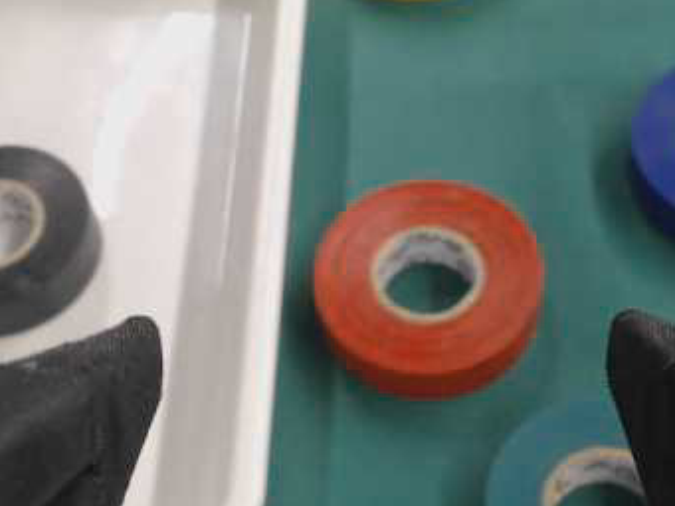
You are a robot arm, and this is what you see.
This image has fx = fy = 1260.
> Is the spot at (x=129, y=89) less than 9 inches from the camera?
No.
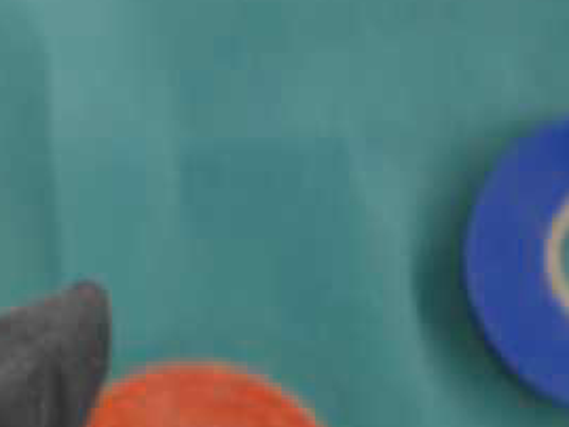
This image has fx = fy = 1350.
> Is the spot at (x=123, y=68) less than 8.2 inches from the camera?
No.
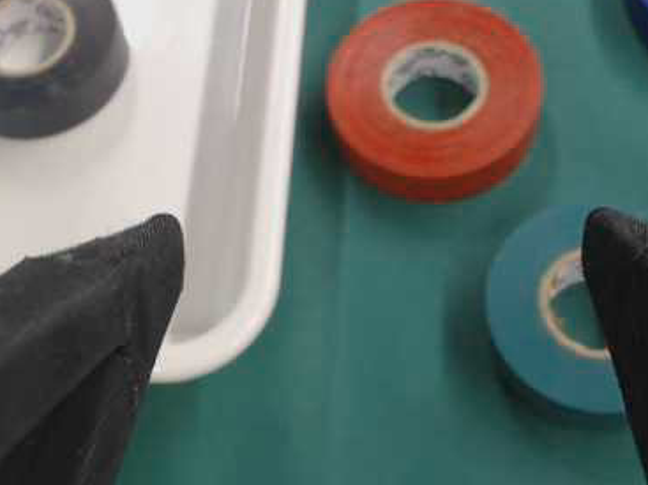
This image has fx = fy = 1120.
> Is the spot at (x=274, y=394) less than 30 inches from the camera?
Yes.
